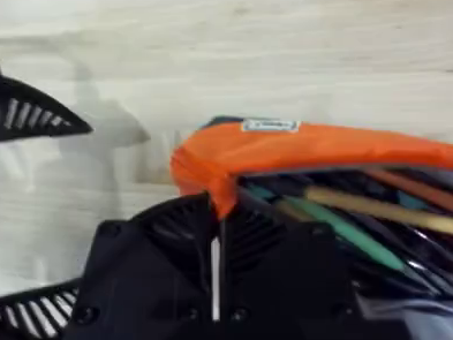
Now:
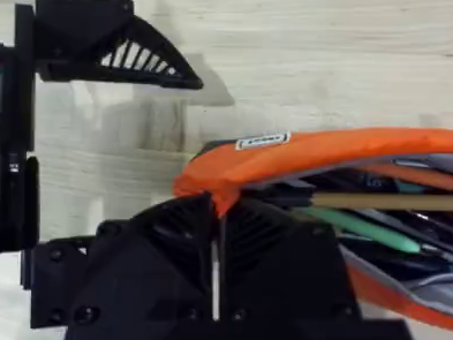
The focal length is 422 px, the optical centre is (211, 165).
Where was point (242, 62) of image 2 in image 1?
[236, 91]
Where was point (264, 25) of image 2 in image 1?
[256, 52]
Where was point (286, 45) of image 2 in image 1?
[279, 70]
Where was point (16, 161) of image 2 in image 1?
moved
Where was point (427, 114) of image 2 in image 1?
[431, 134]
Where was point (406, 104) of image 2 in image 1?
[408, 124]
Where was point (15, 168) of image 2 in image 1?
moved
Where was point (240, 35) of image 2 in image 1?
[232, 62]
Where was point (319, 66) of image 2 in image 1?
[315, 90]
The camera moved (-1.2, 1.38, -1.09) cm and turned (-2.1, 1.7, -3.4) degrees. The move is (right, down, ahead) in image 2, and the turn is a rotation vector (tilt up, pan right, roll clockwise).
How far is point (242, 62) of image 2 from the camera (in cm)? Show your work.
In image 1: (236, 91)
Lens distortion: small
With the camera's turn undone = (236, 91) rotated by (2.1, -1.7, 3.4) degrees = (228, 76)
Parallax in x = 228 − 242 = -14 px
Pixels from centre = 228 − 211 = 17 px
Depth = (focal length × move right − pixels from centre × move ahead) / parallax = (422 × (-1.2) − 17 × (-1.09)) / (-14) = (-506.4 − (-18.53)) / (-14) = -487.87 / (-14) = 34.8 cm
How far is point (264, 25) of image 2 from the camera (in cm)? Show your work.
In image 1: (256, 52)
Lens distortion: small
With the camera's turn undone = (256, 52) rotated by (2.1, -1.7, 3.4) degrees = (251, 38)
Parallax in x = 251 − 264 = -13 px
Pixels from centre = 251 − 211 = 40 px
Depth = (focal length × move right − pixels from centre × move ahead) / parallax = (422 × (-1.2) − 40 × (-1.09)) / (-13) = (-506.4 − (-43.6)) / (-13) = -462.8 / (-13) = 35.6 cm
